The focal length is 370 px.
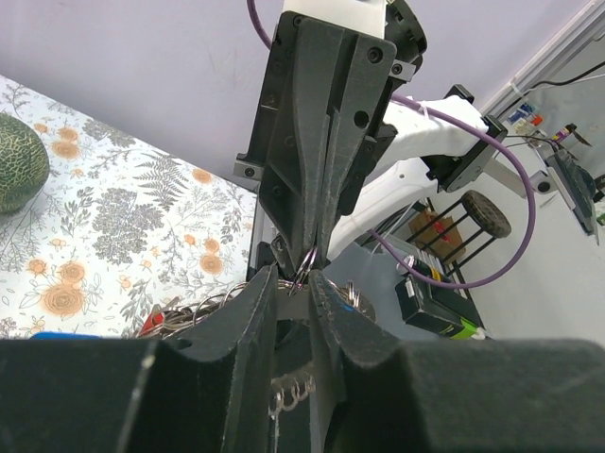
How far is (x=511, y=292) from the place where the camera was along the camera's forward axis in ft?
7.74

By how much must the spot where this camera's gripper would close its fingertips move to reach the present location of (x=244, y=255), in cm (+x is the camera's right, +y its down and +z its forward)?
(-9.0, 2.8, 52.0)

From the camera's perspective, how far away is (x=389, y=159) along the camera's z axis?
0.40 meters

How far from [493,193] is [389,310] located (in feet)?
7.60

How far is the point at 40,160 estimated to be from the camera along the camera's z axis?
1.472ft

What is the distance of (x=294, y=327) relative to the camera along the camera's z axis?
622mm

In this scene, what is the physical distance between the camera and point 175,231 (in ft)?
2.03

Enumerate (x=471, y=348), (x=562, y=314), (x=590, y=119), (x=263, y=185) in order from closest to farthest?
(x=471, y=348) < (x=263, y=185) < (x=562, y=314) < (x=590, y=119)

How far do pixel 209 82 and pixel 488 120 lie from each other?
1.573 feet

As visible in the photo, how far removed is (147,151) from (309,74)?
23.93 inches

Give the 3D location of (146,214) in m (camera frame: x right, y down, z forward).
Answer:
(-0.245, -0.025, 0.608)

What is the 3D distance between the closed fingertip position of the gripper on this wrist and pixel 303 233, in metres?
0.02

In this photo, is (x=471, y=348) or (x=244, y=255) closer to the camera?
(x=471, y=348)

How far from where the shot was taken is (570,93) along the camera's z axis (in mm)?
2890

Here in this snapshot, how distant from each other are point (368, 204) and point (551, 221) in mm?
2369

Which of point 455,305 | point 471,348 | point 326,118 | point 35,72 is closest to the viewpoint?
point 471,348

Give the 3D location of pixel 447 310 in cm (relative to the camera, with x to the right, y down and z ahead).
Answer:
(33.9, 17.8, 82.1)

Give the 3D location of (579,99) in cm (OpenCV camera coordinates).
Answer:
(217.5, -99.6, 279.7)

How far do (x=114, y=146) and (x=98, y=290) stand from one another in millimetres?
302

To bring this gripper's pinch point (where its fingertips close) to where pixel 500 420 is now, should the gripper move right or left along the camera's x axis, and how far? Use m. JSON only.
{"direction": "right", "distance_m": 0.018}

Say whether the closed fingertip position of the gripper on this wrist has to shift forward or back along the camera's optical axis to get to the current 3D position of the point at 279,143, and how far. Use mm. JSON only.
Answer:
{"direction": "forward", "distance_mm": 55}

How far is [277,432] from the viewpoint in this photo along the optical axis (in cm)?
49.0

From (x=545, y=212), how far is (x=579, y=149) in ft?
2.12

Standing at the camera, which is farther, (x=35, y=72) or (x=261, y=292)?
(x=35, y=72)

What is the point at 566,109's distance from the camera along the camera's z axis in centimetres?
286.5

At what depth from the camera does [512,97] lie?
67.3cm

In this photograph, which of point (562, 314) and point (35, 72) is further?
point (562, 314)
